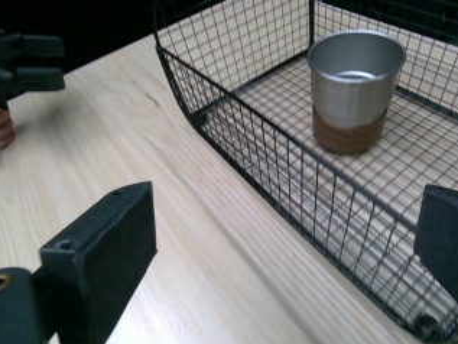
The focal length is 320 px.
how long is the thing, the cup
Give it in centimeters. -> Around 11.1 centimeters long.
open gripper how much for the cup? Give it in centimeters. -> 6.6 centimeters or so.
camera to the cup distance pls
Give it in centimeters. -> Looks like 29.9 centimeters.
